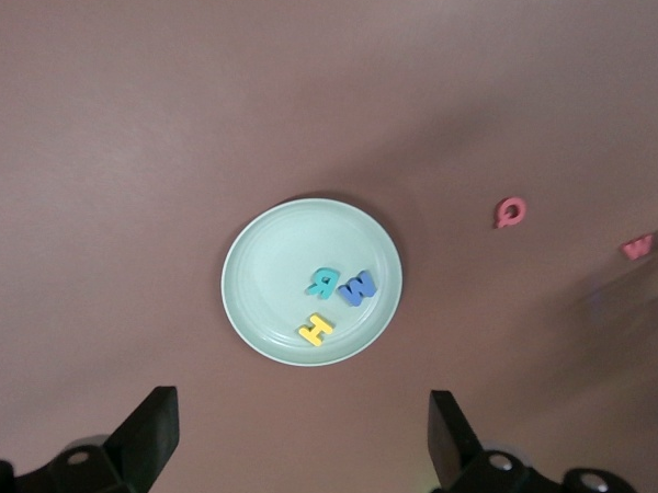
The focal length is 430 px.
The image puts the surface at column 230, row 140 at a depth of 43.7 cm.
The estimated depth of the surface at column 0, row 125 from the camera is 40.5 cm.
Measured from the camera, the closer of the surface at column 442, row 413 and the surface at column 403, row 48 is the surface at column 442, row 413.
The estimated depth of the surface at column 508, row 382 from the camera is 57.7 cm.
The camera sees the surface at column 431, row 153 at a depth of 46.9 cm.
The z-distance from the camera to the surface at column 600, row 473 is 9.7 cm.
The distance separating the surface at column 230, row 140 and the surface at column 508, row 382 is roughly 47.7 cm.
As the crow flies, the surface at column 431, row 153 to the surface at column 0, row 125 is 43.1 cm.
